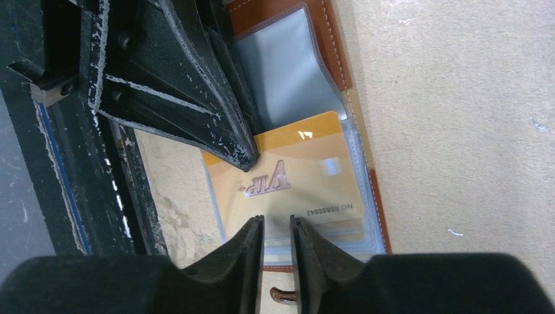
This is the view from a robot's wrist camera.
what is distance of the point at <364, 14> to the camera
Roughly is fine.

about 14 cm

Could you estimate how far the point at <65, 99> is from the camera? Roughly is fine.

about 23 cm

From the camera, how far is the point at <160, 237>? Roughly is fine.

about 23 cm

